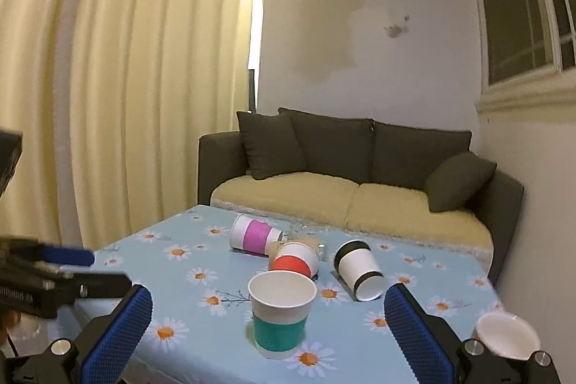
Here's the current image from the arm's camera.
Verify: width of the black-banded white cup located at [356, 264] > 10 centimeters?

no

